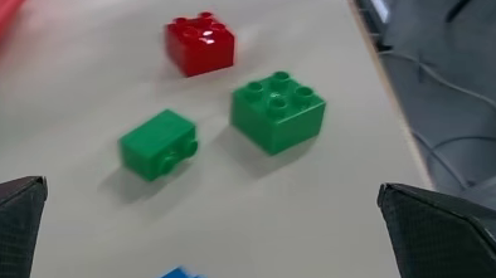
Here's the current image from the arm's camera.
Q1. If this image had been mistakenly mirrored left-to-right, on which side of the green block at (276, 110) would the red block at (200, 44) appear, right or left?
A1. Right

Q2. Someone behind the camera is looking at the green block at (276, 110). Which way should they turn their head to see the red block at (200, 44), right or left?
A2. Left

Q3. If a horizontal line swept up the image from its bottom edge, which would it touch first, the red block at (200, 44) or the green block at (276, 110)?
A3. The green block

